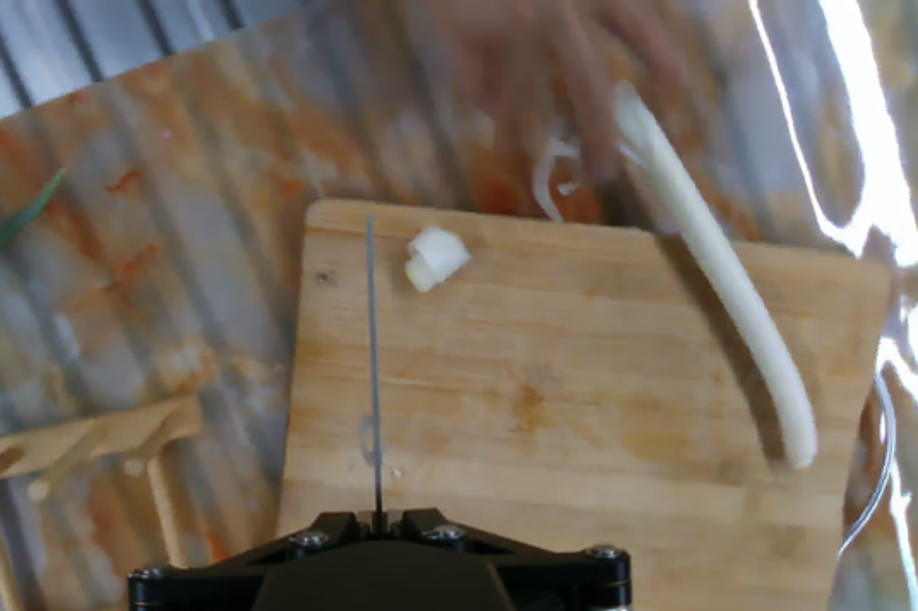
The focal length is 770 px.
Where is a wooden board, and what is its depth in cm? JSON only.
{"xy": [572, 391], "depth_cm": 44.2}
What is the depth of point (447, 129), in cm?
43.6
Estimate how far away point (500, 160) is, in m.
0.44
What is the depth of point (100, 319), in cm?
43.4
